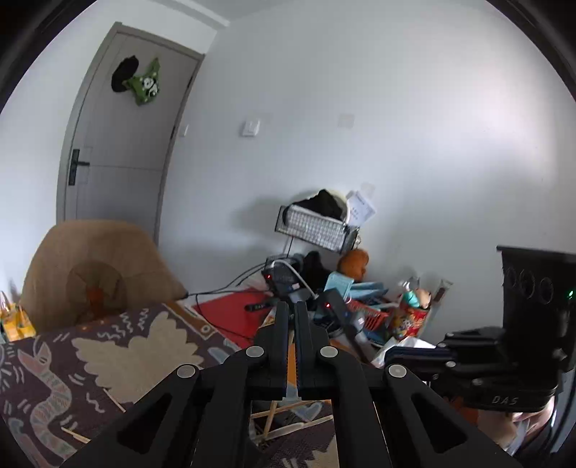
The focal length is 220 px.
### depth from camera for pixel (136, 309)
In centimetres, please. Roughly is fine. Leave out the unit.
44

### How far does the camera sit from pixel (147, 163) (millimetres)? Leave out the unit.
1287

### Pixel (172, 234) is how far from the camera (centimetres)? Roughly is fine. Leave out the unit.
144

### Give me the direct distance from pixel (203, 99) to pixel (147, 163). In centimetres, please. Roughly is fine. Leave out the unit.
61

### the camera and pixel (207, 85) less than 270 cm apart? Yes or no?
Yes

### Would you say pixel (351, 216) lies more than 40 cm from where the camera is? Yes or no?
Yes

